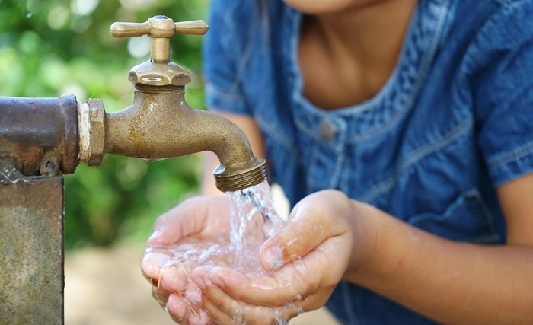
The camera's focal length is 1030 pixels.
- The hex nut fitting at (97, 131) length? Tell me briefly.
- A ruler laid along the hex nut fitting at (97, 131) would read about 1.3 inches.
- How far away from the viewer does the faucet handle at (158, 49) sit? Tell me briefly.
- The estimated depth of the faucet handle at (158, 49) from the camera is 20.1 inches.
